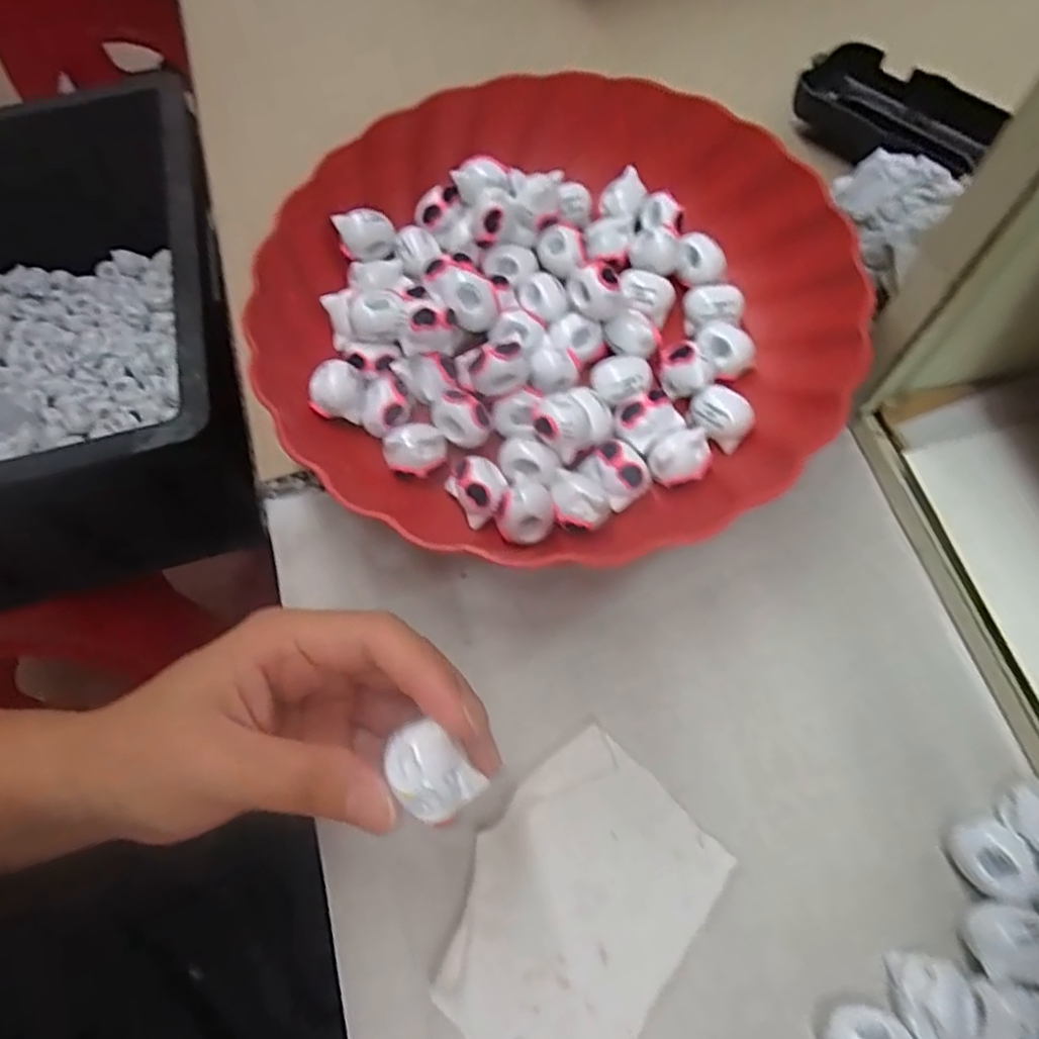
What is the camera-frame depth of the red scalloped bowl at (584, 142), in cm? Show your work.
Edge pixels: (240, 320), (870, 320)
Physical size across the view ≈ 27.2 cm
Apparent size = 870 - 240 = 630 px
Focal length ≈ 670 px
Depth = focal length * physical size / apparent size = 670 * 27.2 / 630 = 28.9 cm
